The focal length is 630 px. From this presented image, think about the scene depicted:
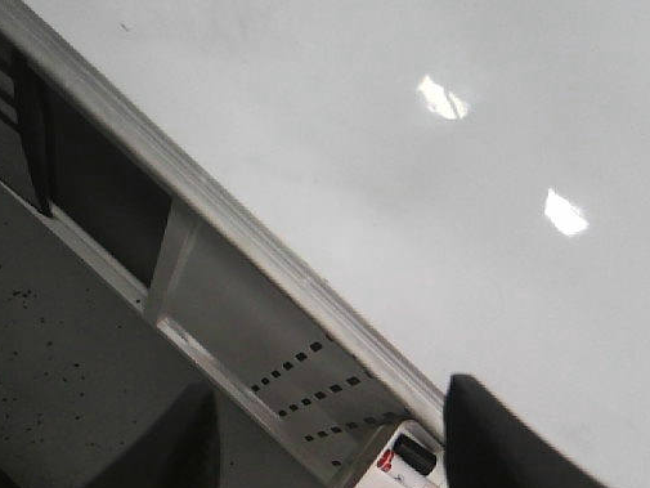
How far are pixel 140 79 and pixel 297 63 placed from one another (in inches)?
3.20

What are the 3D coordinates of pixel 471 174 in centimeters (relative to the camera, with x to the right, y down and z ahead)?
(6.7, -3.1, 28.5)

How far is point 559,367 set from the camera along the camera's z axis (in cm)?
29.8

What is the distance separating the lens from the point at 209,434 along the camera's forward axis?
0.10 m

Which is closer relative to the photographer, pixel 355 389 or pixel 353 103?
pixel 353 103

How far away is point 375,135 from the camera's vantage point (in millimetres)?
292

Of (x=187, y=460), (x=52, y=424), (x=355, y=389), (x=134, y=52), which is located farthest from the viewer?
(x=52, y=424)

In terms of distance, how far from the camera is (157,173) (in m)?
0.32

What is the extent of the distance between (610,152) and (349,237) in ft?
0.40

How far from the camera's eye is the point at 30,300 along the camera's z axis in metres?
1.06

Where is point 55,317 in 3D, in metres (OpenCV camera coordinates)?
(-0.447, 0.122, 1.060)

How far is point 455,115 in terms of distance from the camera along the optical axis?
0.28m

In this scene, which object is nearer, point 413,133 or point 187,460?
point 187,460

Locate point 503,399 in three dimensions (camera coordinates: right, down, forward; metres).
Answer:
(0.089, 0.077, 0.311)

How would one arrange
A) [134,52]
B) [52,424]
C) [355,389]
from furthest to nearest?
[52,424], [355,389], [134,52]

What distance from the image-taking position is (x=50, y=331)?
3.442 feet

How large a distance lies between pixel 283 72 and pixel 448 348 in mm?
155

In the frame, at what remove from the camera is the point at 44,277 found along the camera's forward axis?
1.08 m

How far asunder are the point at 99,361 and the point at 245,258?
2.714 ft

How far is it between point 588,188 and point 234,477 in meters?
0.93

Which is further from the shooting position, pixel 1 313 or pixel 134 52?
pixel 1 313

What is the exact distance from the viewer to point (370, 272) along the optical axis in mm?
311

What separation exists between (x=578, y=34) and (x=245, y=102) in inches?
5.90
